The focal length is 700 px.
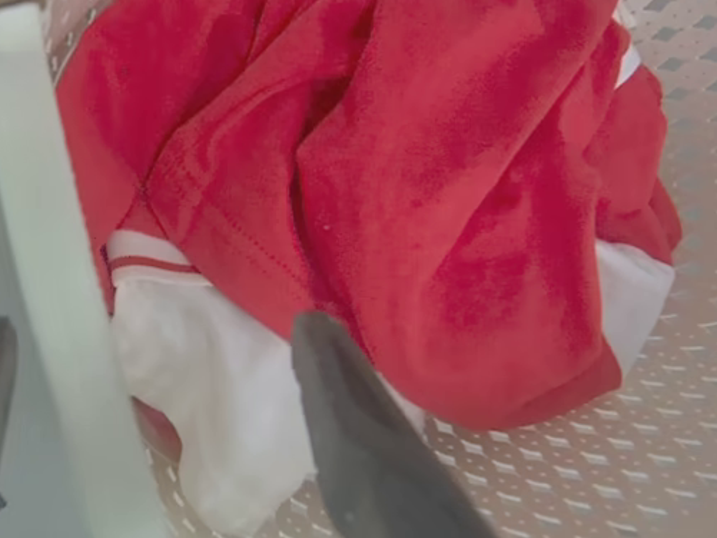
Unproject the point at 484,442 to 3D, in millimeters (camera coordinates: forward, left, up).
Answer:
(290, -47, -67)

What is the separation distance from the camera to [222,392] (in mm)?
230

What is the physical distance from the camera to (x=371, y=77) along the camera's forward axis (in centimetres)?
21.8

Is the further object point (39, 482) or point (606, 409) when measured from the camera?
point (606, 409)

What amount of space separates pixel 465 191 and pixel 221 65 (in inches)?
3.44

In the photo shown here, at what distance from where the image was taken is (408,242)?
0.22 meters

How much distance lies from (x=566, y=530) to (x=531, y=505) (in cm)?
1.4

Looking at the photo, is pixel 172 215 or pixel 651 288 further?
pixel 651 288

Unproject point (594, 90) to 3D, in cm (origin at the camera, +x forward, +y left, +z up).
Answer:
(27.7, -8.0, 6.3)

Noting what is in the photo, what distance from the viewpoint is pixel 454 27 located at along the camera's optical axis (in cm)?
23.2

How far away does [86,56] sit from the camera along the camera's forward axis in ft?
0.70

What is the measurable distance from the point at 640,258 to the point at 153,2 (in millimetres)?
199

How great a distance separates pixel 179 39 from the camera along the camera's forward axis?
8.83 inches

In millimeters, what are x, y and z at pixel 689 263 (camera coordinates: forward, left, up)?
(347, -139, 2)

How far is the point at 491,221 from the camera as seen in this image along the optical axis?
25.5cm

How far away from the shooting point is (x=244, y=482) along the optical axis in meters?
0.23

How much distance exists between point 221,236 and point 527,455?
5.85 inches

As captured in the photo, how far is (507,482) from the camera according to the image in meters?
0.27

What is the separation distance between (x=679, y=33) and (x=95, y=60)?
0.808 feet

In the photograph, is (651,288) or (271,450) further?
(651,288)

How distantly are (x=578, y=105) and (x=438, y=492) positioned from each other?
0.707 ft
